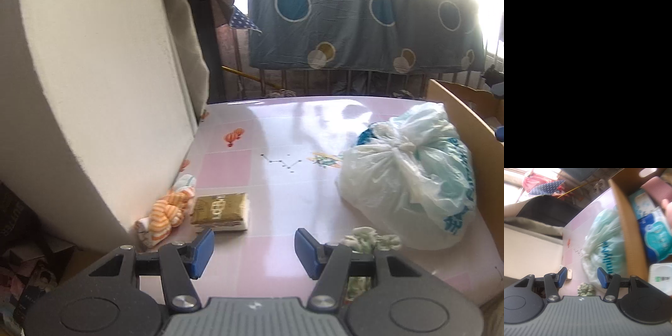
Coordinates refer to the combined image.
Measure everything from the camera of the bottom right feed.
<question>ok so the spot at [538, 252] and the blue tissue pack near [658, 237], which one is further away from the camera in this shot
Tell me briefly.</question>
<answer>That would be the spot at [538, 252].</answer>
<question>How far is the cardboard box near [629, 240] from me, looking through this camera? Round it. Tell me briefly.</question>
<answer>Roughly 7 inches from the viewpoint.</answer>
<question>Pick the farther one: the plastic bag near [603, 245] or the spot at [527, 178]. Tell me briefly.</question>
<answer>The spot at [527, 178] is the farther one.</answer>
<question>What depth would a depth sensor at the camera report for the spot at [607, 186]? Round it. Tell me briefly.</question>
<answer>The depth is 42 inches.</answer>
